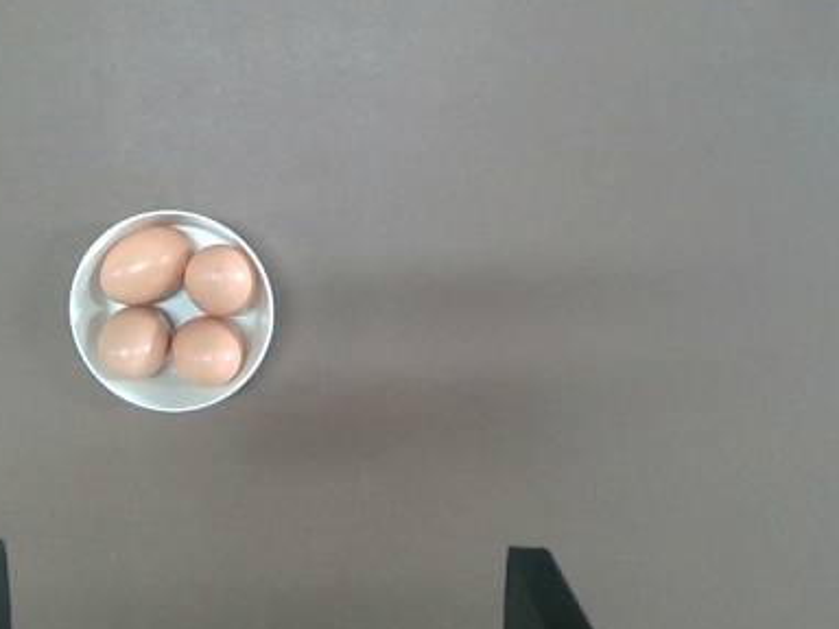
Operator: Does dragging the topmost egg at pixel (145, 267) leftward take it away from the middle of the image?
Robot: yes
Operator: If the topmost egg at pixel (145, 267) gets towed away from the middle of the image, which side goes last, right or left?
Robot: right
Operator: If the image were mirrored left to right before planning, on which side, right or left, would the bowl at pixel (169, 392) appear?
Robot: right
